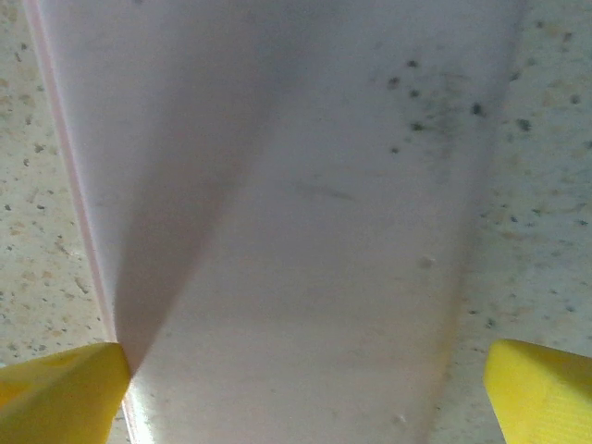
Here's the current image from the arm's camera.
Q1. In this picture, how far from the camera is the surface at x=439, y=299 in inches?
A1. Approximately 4.3 in.

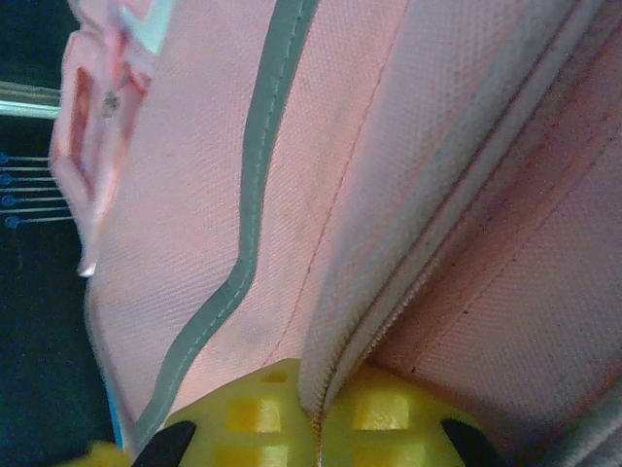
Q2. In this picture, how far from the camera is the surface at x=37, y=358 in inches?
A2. Approximately 25.0 in.

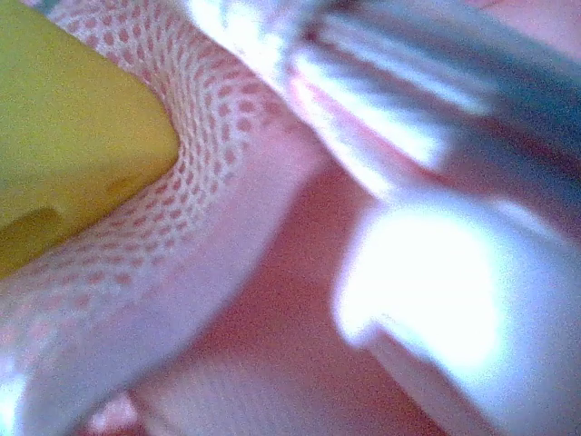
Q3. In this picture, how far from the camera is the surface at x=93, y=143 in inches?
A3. Approximately 1.8 in.

